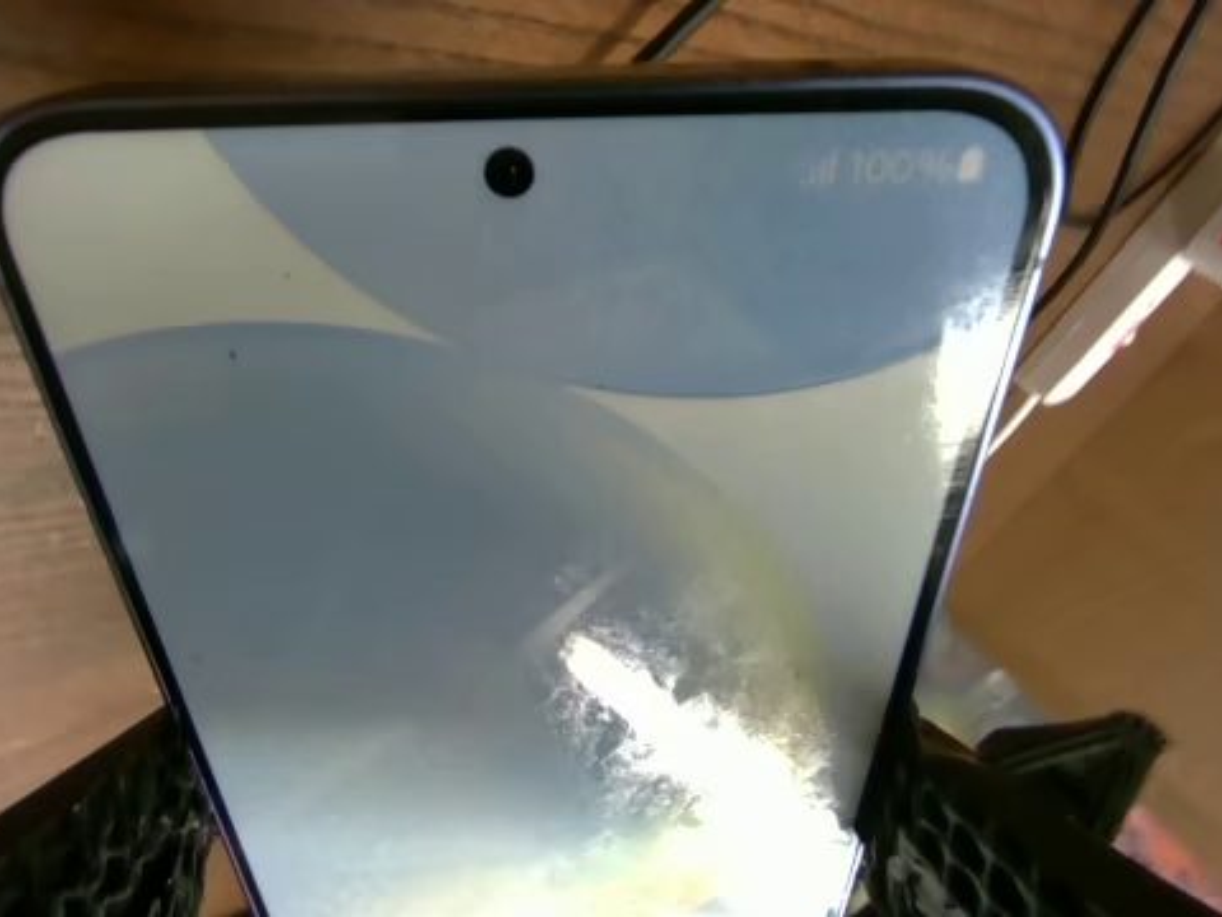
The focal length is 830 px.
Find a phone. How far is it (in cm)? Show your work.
Position in the image: (523, 357)
Edges: (85, 492), (968, 492)
Span in pixels = 968 − 85 = 883 px
Physical span ≈ 7.6 cm
Depth = focal length × physical span ÷ span in pixels = 830 × 7.6 ÷ 883 = 7.1 cm
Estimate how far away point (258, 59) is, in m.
0.12
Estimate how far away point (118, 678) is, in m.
0.21
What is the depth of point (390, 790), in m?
0.09
